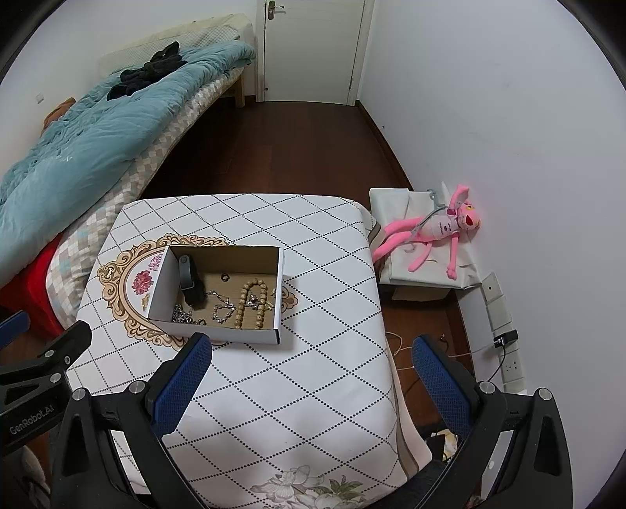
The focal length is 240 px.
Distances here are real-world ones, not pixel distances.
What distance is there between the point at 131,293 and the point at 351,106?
7.725 ft

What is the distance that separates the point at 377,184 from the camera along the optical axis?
4.169 feet

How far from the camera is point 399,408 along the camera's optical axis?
0.326 meters

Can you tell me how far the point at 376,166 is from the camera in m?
1.376

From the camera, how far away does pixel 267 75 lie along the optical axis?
1628 mm

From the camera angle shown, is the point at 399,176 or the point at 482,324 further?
the point at 399,176

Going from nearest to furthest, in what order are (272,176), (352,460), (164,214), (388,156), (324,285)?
(352,460) < (324,285) < (164,214) < (272,176) < (388,156)

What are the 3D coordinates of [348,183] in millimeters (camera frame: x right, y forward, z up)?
(199, 1247, 448)

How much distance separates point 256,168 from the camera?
125.3 cm

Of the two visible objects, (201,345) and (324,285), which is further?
(324,285)

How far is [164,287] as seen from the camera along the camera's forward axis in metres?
0.306

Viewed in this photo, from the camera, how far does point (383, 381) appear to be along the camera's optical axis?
30.6 cm

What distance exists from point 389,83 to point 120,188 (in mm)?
1616

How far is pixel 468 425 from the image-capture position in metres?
0.054

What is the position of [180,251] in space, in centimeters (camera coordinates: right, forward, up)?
(-19.9, 32.8, 2.2)

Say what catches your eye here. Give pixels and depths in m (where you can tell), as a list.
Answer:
- black wristband watch [192, 282]: 0.315 m
- open white cardboard box [279, 286]: 0.299 m
- blue quilt [98, 129]
- beaded bracelet [250, 302]
- pink plush toy [434, 231]: 0.746 m
- small table [294, 392]: 0.294 m

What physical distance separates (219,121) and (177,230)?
1.677 metres

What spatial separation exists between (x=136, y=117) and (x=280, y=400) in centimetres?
82.0
